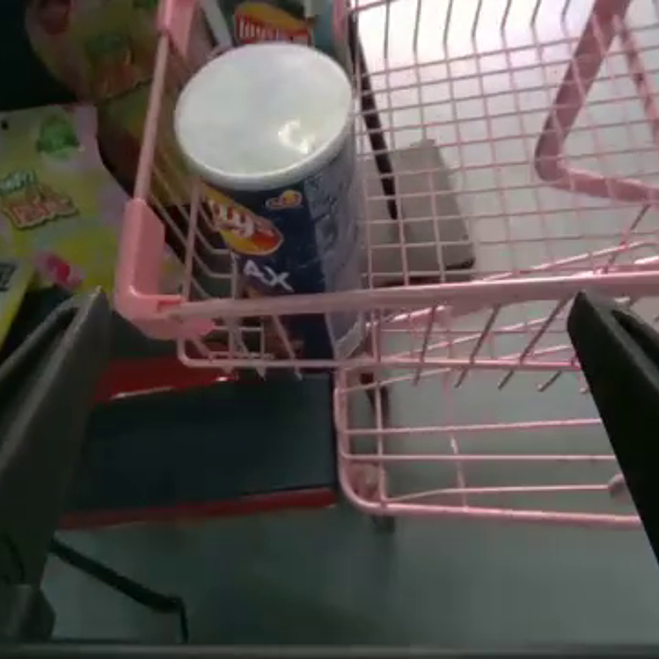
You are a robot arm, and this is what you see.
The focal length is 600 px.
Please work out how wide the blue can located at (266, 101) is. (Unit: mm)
62 millimetres
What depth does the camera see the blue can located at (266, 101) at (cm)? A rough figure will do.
Depth: 23 centimetres.
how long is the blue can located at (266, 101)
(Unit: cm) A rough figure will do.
around 11 centimetres
